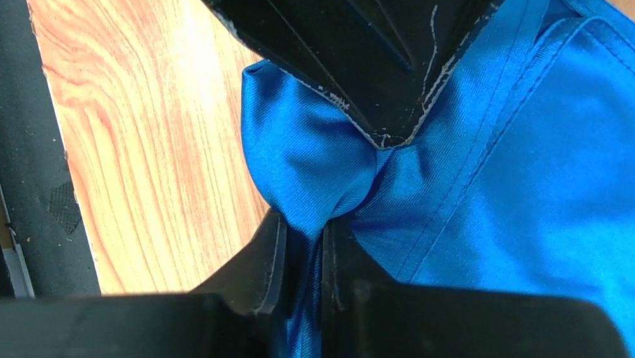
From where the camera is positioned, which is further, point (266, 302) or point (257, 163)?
point (257, 163)

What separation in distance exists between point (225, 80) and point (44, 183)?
9.2cm

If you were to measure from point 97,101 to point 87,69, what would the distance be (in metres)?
0.012

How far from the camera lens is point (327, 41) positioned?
95 mm

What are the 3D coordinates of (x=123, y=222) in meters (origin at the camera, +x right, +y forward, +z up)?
(-0.074, 0.153, -0.017)

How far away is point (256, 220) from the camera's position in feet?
0.507

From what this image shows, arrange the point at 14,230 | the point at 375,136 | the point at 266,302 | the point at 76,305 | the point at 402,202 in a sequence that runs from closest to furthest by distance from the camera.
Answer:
the point at 76,305
the point at 266,302
the point at 375,136
the point at 402,202
the point at 14,230

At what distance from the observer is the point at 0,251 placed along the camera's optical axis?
15.8 cm

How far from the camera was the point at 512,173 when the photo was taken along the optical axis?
0.154 meters

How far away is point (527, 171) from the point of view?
15.4 cm

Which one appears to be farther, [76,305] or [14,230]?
[14,230]

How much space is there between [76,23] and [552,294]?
0.208 m

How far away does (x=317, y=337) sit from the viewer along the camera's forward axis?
4.83 inches

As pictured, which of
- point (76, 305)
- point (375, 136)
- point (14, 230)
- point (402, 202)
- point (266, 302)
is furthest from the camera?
point (14, 230)

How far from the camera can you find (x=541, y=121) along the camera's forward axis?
15.2cm

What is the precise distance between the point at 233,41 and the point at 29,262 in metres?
0.129

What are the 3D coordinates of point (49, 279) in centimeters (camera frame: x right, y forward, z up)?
(-11.5, 17.1, -4.3)

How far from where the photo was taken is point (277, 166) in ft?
0.423

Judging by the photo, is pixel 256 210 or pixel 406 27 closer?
pixel 406 27

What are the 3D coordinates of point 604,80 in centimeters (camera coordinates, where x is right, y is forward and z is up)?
(10.4, 15.1, 3.6)

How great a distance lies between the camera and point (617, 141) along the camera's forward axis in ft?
0.508

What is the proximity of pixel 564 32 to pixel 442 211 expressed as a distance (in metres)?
0.075

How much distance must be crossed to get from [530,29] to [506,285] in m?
0.093
